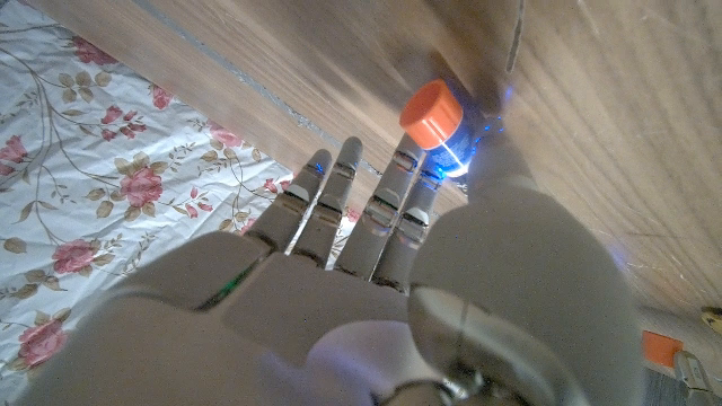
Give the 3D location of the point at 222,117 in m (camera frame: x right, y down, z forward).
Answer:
(-0.220, -0.134, 0.389)

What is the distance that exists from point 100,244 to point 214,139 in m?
0.22

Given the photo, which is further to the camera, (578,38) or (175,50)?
(175,50)

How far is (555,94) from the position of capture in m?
0.11

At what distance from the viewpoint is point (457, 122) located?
11.1cm

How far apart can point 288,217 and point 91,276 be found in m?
0.48

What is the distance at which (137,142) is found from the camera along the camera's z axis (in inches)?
15.79

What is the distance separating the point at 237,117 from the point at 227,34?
188 mm

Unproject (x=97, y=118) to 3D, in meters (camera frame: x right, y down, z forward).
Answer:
(-0.408, -0.131, 0.385)

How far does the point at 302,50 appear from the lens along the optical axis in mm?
158

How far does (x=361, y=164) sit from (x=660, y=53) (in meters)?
0.23

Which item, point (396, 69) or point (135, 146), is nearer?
point (396, 69)

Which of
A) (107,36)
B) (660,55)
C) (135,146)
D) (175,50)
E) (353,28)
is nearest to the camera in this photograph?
(660,55)

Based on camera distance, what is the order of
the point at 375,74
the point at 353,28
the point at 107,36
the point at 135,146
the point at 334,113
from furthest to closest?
the point at 135,146 > the point at 107,36 > the point at 334,113 > the point at 375,74 > the point at 353,28

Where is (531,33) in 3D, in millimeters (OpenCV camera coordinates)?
(60, -60, 91)

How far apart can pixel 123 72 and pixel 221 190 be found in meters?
0.21

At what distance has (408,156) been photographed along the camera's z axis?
0.14m

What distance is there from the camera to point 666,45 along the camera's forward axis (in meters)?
0.08

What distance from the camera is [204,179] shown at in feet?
1.45

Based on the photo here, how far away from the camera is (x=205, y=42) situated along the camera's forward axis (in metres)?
0.21

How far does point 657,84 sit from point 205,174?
0.52 meters

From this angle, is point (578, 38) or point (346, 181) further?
point (346, 181)

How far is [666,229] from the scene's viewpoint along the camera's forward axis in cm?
15.0
